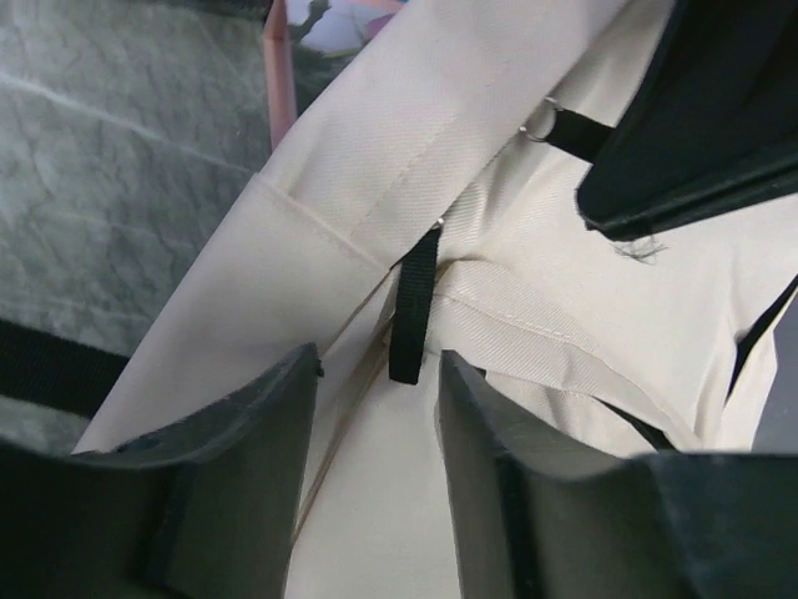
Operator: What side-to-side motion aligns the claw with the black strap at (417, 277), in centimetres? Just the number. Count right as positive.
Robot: 1.2
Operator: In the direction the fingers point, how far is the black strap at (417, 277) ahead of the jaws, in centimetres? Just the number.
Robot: 2.0
